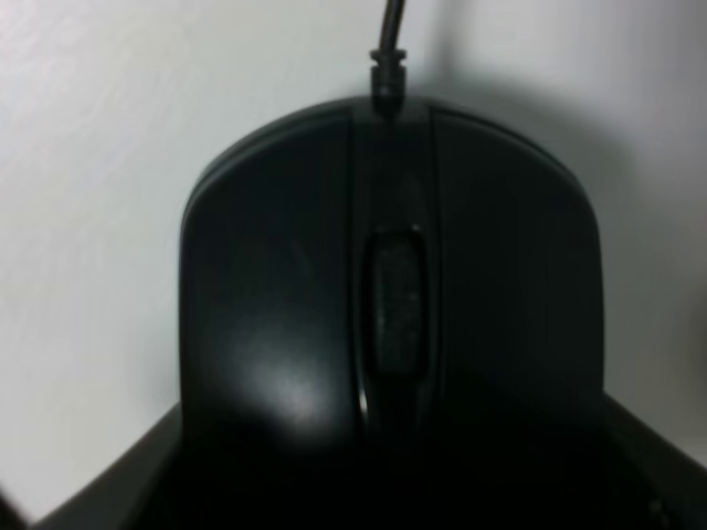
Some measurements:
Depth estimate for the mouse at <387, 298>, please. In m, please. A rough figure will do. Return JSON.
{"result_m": 0.08}
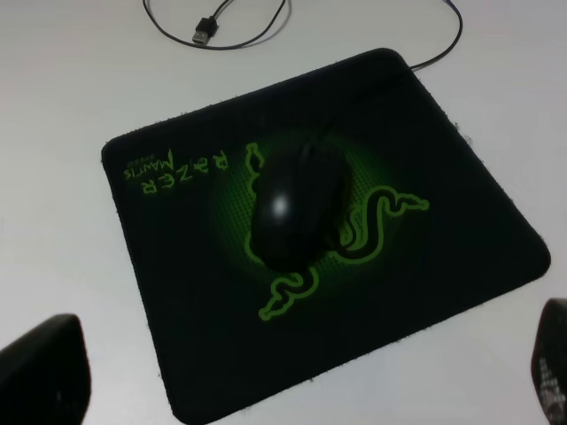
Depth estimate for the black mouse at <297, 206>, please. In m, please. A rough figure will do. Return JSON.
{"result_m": 0.37}
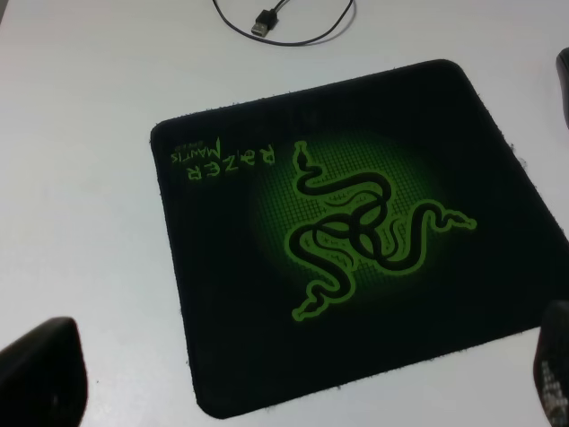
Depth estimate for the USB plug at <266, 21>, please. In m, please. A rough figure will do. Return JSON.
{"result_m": 0.52}
